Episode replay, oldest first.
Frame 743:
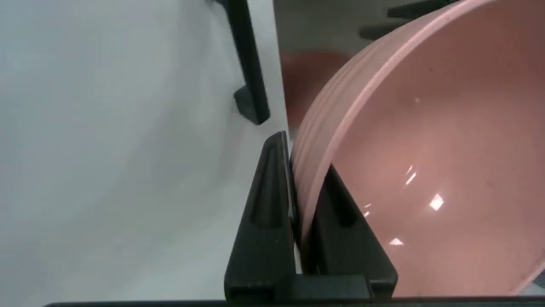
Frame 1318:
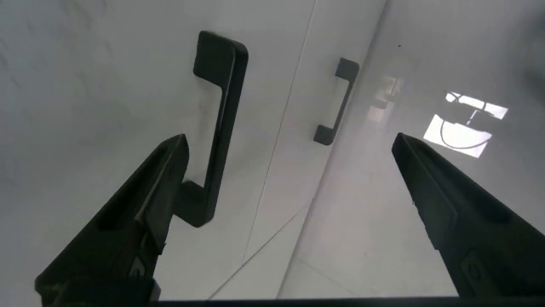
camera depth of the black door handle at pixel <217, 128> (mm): 149
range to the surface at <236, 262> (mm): 309
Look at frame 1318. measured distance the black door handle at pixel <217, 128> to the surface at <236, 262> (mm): 207
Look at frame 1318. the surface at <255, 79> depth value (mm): 199
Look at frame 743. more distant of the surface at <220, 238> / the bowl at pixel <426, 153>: surface at <220, 238>
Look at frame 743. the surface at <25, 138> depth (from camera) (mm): 113
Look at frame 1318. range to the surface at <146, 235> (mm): 84
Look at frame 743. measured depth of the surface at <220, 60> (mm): 161
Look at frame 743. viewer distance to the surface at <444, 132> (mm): 151
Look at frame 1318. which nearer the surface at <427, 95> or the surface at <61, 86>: surface at <61, 86>
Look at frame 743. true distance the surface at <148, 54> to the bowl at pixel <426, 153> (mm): 155
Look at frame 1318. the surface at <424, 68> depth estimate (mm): 459
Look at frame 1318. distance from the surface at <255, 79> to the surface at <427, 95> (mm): 386
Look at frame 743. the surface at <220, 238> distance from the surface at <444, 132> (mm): 233
